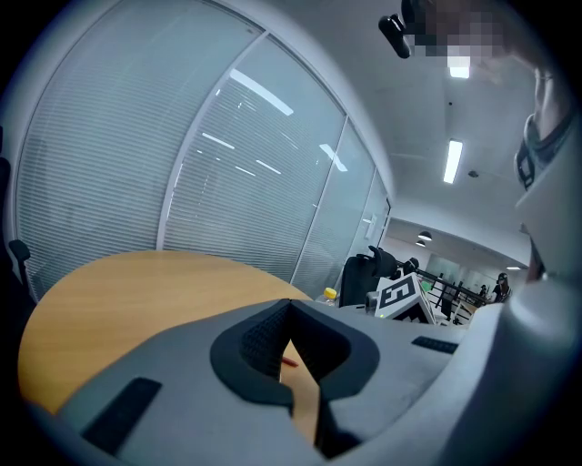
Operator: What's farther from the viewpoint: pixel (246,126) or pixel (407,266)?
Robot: pixel (407,266)
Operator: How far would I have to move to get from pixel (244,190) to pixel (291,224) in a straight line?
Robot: 1.5 ft
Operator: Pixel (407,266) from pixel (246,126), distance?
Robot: 8.2 ft
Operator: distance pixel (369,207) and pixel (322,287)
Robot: 4.7 ft
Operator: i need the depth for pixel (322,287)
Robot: 5.8 ft
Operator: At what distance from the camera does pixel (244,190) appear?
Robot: 2.6 ft
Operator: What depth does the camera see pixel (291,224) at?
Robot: 3.6 ft
